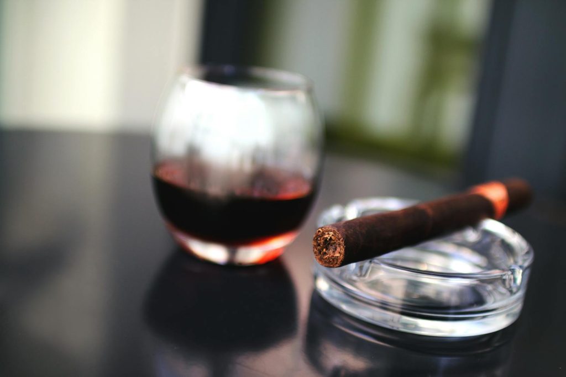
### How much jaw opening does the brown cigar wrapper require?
About 1.7 centimeters.

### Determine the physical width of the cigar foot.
Around 1.8 centimeters across.

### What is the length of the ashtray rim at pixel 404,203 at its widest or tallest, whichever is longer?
Estimated 11.8 centimeters.

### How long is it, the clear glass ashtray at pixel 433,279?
Looks like 10.3 centimeters.

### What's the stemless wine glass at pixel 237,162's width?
The stemless wine glass at pixel 237,162: about 8.6 centimeters.

